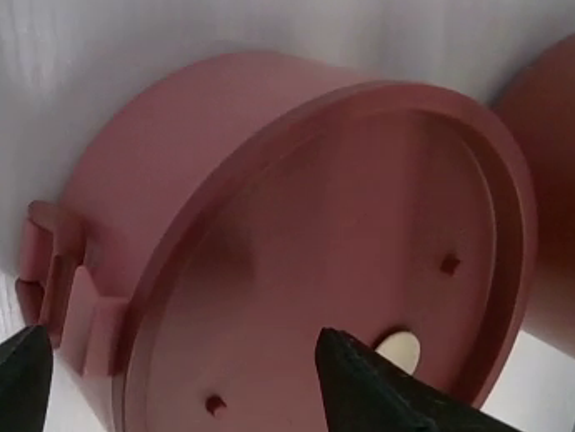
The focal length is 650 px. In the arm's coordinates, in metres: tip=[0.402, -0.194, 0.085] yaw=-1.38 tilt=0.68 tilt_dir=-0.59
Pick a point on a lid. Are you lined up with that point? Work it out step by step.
Lid: pixel (372, 219)
Going straight down, the gripper lands at: (166, 323)
Gap right in the image ≈ 0.064 m
Gap up in the image ≈ 0.016 m
Image right, in the arm's axes = (cos(yaw), sin(yaw)) = (cos(-1.38), sin(-1.38)) = (0.190, -0.982)
Image up, in the arm's axes = (-sin(yaw), cos(yaw)) = (0.982, 0.190)
Move = gap right * image right + gap up * image up = 0.064 * (0.190, -0.982) + 0.016 * (0.982, 0.190) = (0.028, -0.060) m
Target = tip + move = (0.402, -0.194) + (0.028, -0.060) = (0.430, -0.254) m
Length of the move = sqrt(0.028^2 + (-0.060)^2) = 0.066 m
Lined up (within 0.02 m)? 0.066 >= 0.02, so no
